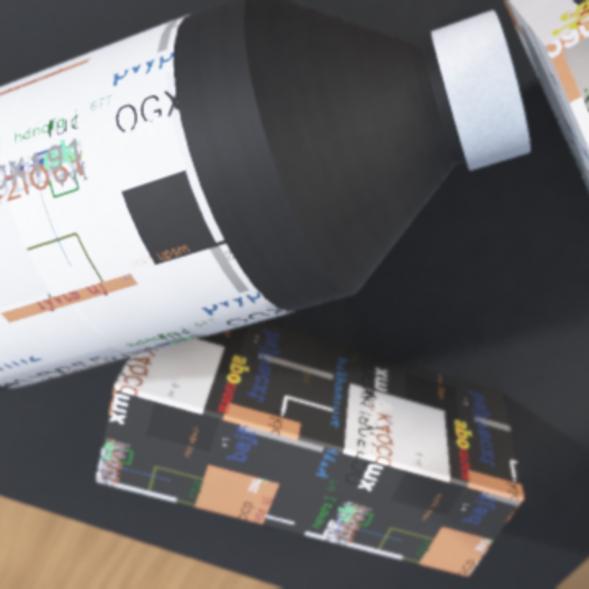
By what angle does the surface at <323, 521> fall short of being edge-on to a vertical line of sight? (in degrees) 90°
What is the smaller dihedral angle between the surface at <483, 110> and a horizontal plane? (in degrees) 5°
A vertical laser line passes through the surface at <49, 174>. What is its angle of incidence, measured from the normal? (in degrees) 34°
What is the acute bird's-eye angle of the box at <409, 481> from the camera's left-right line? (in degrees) 16°
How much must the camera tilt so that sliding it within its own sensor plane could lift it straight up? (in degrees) 56°
